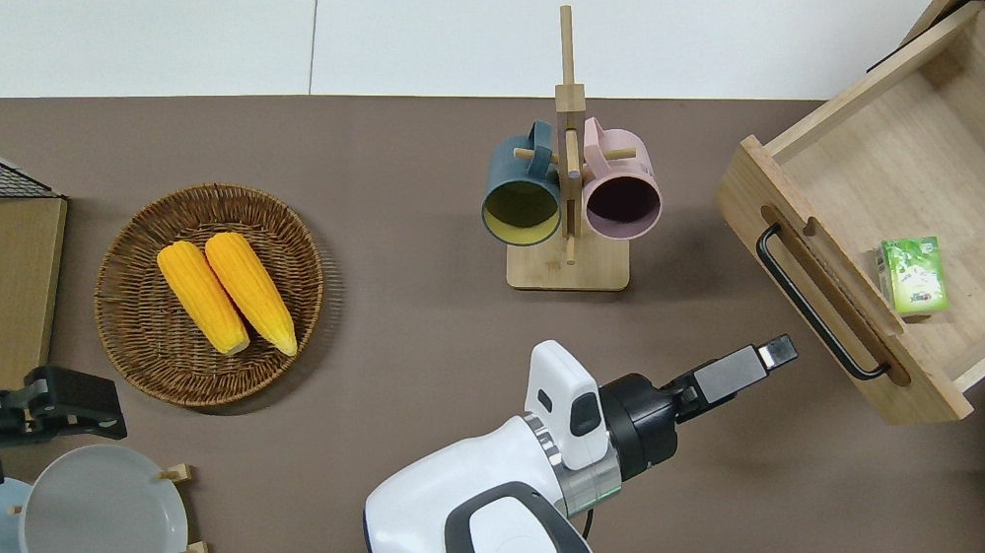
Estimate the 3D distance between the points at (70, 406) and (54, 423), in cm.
3.6
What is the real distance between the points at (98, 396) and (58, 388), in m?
0.041
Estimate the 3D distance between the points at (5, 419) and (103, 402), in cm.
5.5
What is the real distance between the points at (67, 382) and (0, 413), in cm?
3.7
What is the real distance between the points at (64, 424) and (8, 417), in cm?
4.0
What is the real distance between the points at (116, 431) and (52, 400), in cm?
9.1
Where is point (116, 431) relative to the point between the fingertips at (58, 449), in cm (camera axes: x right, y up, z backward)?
4.8, 1.4, 0.6
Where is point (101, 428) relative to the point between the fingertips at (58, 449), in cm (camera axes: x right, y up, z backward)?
4.9, 1.8, 2.4
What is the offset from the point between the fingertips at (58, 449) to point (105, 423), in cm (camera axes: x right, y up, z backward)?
5.2, 2.2, 2.3
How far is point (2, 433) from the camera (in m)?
0.436
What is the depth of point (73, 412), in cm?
44.8
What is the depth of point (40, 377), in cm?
42.9
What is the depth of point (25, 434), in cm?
44.5
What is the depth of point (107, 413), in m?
0.469
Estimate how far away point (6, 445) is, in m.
0.439
